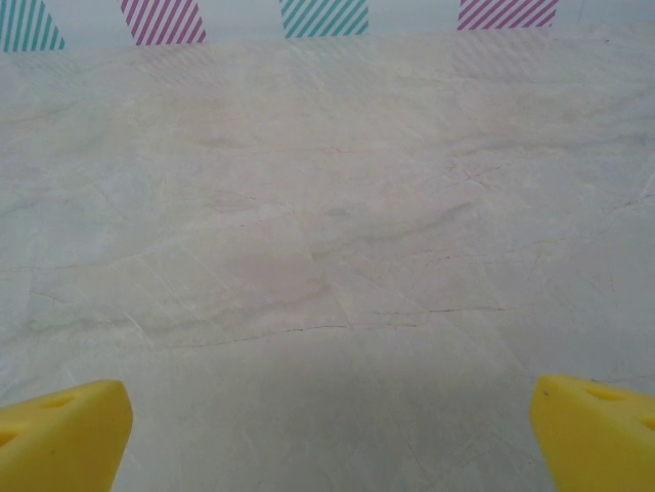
Prompt: How far from the camera would you say the surface at (175, 469) is, in centimetres?
Response: Depth: 15 cm.

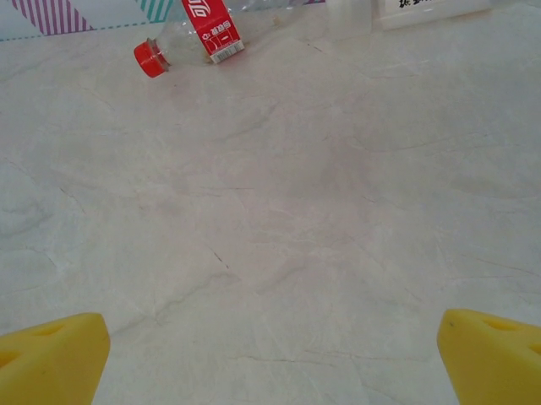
Prompt: How far from the camera would you say the surface at (80, 328) is, in centimetres?
Response: Depth: 8 cm.

